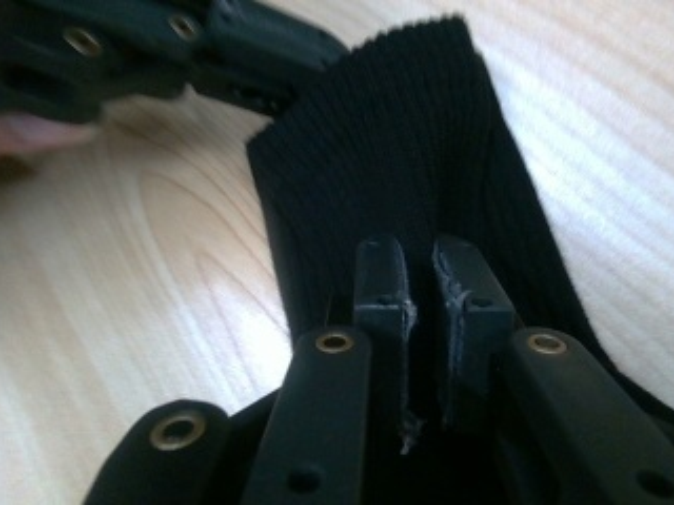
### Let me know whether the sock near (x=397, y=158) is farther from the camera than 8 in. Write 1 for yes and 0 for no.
0

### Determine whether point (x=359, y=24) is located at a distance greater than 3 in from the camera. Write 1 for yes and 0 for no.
1

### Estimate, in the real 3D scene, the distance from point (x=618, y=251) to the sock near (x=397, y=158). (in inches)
2.3 in

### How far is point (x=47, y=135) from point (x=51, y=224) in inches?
2.4 in

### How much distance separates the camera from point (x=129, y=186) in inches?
6.2 in

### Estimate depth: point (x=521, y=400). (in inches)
2.4 in

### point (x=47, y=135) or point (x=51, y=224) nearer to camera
point (x=47, y=135)

